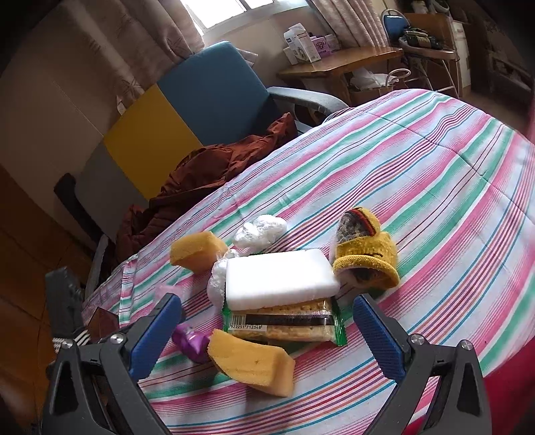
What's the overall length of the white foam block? Roughly 94 millimeters.
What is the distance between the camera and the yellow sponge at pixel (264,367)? Roughly 122 millimeters.
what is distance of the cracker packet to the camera Roughly 165 millimeters.
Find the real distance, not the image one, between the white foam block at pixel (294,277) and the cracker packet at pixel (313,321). Roughly 43 millimeters.
